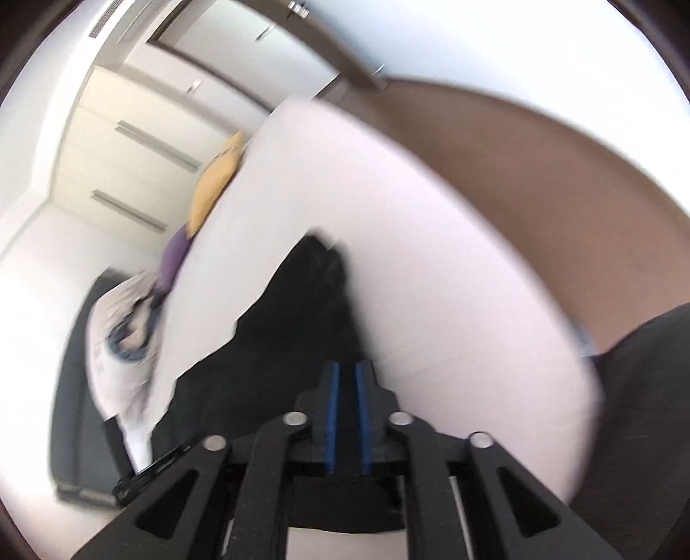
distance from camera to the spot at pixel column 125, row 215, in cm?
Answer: The camera is 212 centimetres from the spot at pixel column 125, row 215.
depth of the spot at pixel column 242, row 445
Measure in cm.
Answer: Looks like 7 centimetres.
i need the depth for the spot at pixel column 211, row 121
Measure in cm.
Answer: Somewhere near 189 centimetres.
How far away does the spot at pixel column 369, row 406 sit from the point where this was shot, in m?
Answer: Maybe 0.08 metres.
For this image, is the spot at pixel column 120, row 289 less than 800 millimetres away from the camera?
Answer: no
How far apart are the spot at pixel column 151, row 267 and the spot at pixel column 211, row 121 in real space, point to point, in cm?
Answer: Around 176 centimetres.
